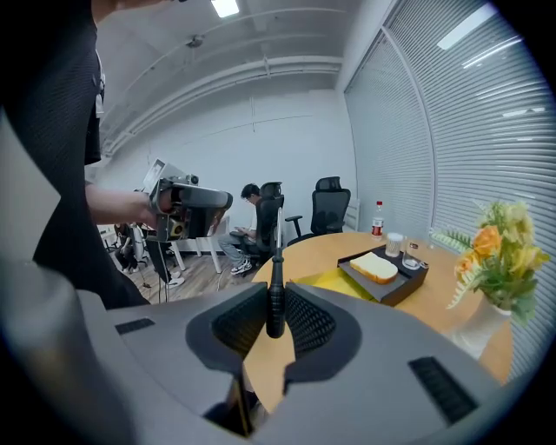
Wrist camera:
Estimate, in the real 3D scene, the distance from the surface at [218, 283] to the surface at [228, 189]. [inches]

55.4 inches

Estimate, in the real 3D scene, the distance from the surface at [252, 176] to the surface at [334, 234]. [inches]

59.8 inches

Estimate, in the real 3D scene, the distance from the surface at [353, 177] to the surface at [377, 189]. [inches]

23.6 inches

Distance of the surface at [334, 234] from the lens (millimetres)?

859 millimetres

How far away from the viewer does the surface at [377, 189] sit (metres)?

1.166 metres

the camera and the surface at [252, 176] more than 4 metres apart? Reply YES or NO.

NO

